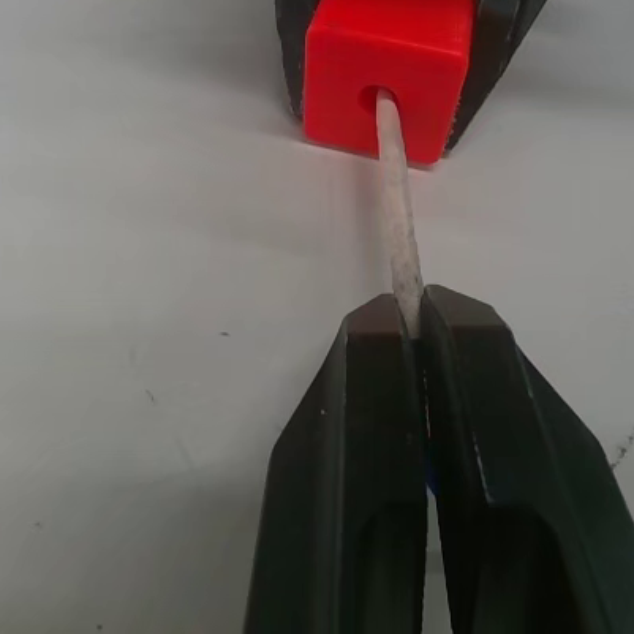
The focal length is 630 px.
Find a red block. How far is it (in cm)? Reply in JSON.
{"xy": [389, 29], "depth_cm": 11.1}
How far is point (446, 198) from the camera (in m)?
0.13
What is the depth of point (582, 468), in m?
0.06
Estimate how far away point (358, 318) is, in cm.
8.7
